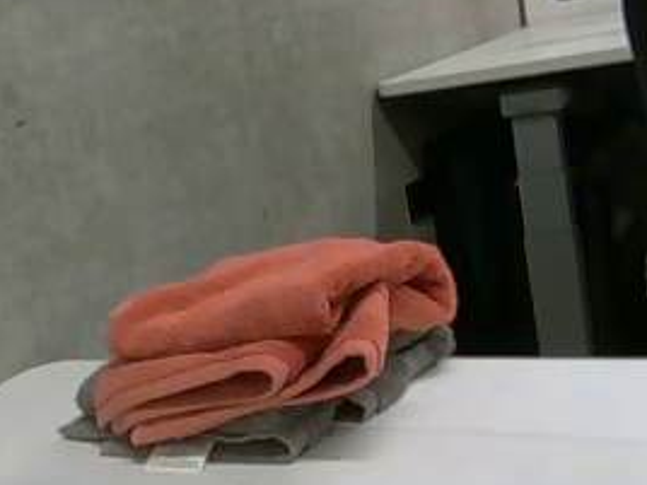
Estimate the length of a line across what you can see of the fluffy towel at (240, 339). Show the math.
Physical span ≈ 26.8 cm
Endpoints: (105, 374), (452, 286)
Apparent span = √((452 - 105)² + (374 - 286)²) = 358 px
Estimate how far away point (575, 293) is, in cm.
157.1
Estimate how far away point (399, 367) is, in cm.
70.1
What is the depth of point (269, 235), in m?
1.427
